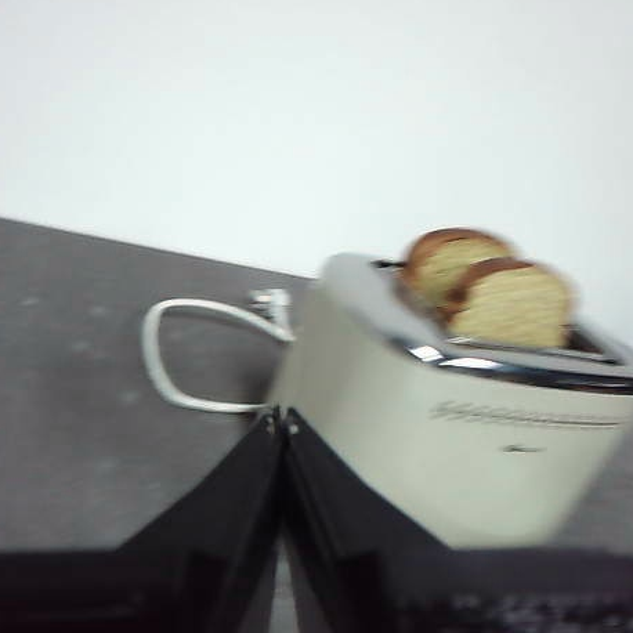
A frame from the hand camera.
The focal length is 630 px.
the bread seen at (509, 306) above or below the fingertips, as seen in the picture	Above.
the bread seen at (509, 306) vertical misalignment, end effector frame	0.08 metres down.
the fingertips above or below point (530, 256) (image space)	Below.
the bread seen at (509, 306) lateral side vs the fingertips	Right.
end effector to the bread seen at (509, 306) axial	0.28 metres.
